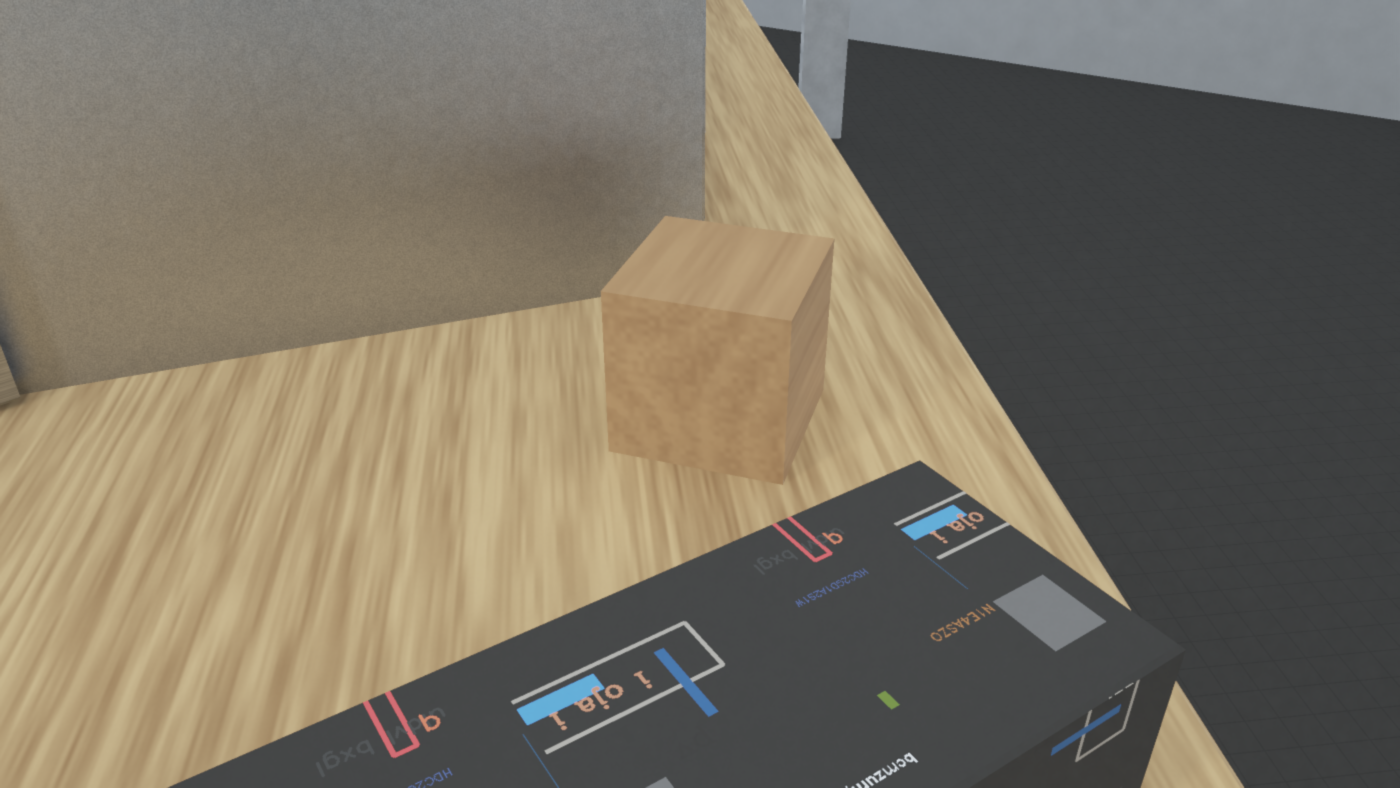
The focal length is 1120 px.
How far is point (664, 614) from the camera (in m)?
0.155
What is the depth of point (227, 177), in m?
0.265
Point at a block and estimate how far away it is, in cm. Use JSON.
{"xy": [717, 346], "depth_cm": 23.1}
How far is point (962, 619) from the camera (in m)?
0.154
